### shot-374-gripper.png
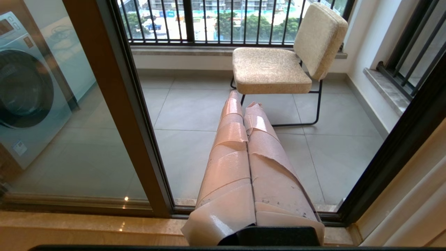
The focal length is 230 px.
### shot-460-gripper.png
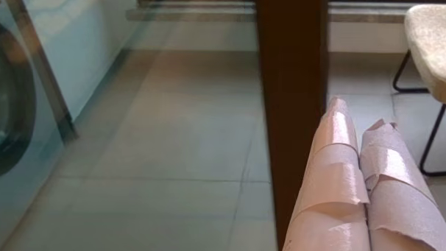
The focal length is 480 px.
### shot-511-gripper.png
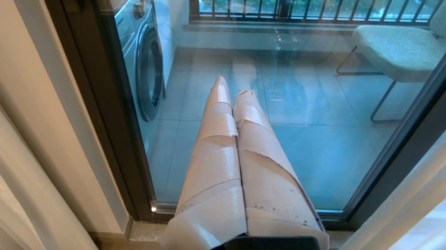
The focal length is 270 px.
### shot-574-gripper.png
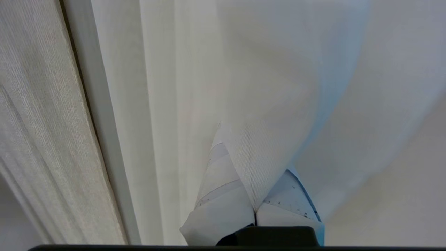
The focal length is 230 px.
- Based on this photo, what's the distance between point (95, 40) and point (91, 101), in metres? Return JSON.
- {"value_m": 0.07}
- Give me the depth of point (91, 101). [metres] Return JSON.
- {"value_m": 0.23}
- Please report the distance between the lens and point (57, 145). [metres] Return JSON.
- {"value_m": 0.27}
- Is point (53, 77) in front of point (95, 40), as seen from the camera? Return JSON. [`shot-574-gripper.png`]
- {"value": false}
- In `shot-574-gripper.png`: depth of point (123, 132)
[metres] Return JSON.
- {"value_m": 0.25}
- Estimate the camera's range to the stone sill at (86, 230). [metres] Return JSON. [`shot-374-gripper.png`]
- {"value_m": 1.14}
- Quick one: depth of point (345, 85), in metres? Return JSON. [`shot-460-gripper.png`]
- {"value_m": 2.17}
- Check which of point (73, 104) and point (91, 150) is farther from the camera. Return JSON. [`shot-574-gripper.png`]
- {"value": "point (91, 150)"}
